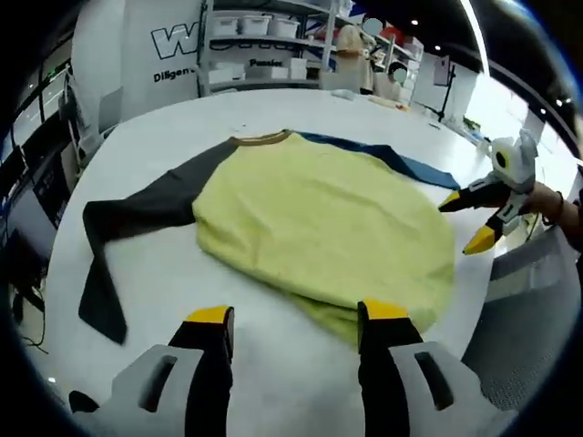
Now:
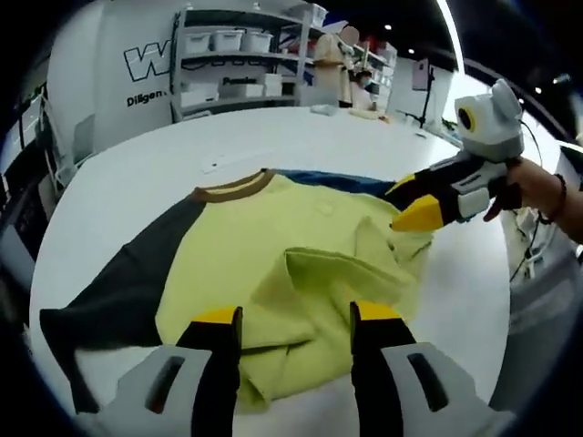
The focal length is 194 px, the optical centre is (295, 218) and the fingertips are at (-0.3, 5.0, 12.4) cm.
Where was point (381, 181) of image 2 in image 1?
[377, 145]
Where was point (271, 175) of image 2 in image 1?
[289, 133]
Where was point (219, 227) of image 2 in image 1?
[248, 163]
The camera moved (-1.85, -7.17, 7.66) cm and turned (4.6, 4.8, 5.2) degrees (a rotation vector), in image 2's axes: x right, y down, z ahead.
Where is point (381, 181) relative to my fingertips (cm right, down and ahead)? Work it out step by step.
In image 1: (377, 145)
Lens distortion: too large to triangulate
Depth by eye ≈ 29.9 cm
Right of the camera ≈ 14.3 cm
Down from the camera ≈ -6.2 cm
Offset = (right, down, depth) - fingertips = (14.3, -6.2, 29.9) - (-0.3, 5.0, 12.4) = (14.6, -11.2, 17.5) cm
Between the fingers? no
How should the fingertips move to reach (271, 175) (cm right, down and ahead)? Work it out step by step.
In image 1: (289, 133)
Lens distortion: too large to triangulate
Depth by eye ≈ 30.4 cm
Right of the camera ≈ -4.0 cm
Down from the camera ≈ -6.9 cm
Offset = (right, down, depth) - fingertips = (-4.0, -6.9, 30.4) - (-0.3, 5.0, 12.4) = (-3.7, -11.9, 18.0) cm
Between the fingers? no
